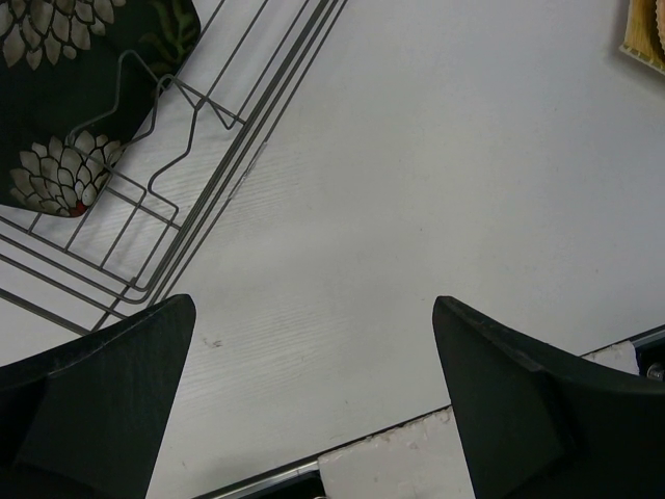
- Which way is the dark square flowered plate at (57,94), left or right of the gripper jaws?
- left
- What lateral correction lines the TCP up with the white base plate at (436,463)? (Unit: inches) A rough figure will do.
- 5 inches right
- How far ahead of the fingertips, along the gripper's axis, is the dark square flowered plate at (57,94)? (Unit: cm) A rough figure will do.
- approx. 16 centimeters
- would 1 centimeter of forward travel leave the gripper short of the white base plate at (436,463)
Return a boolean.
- true
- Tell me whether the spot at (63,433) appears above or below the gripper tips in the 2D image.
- below
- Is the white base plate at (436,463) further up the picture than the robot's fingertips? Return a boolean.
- false
